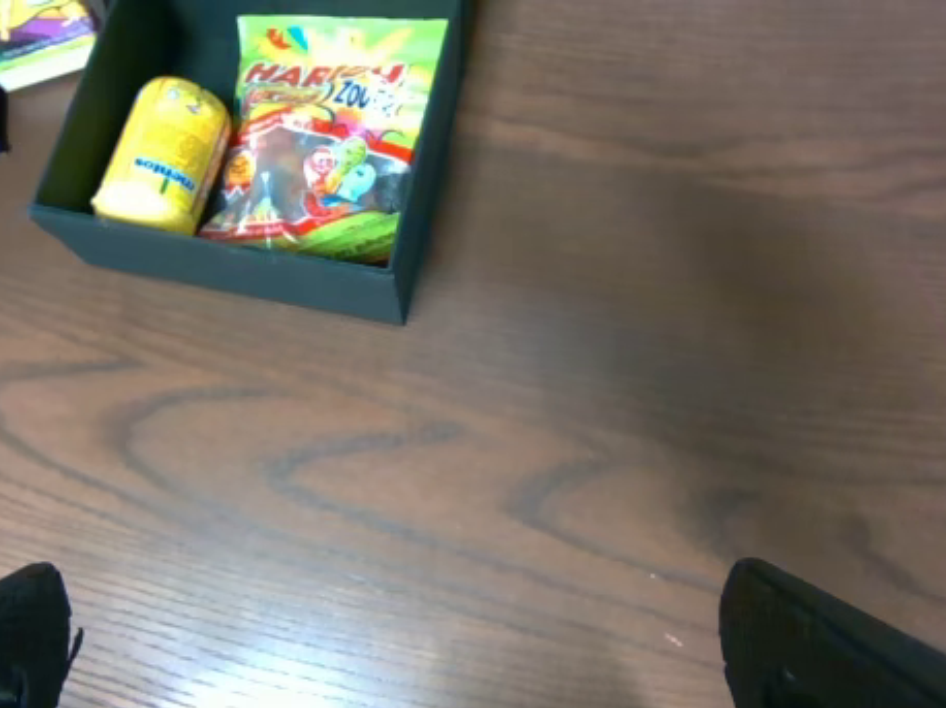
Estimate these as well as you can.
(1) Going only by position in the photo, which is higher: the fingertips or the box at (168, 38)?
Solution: the box at (168, 38)
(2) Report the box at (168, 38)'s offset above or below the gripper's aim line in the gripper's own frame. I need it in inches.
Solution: up by 3.4 inches
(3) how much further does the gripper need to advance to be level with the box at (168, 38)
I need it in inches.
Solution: 16.2 inches
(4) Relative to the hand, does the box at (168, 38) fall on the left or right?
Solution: left
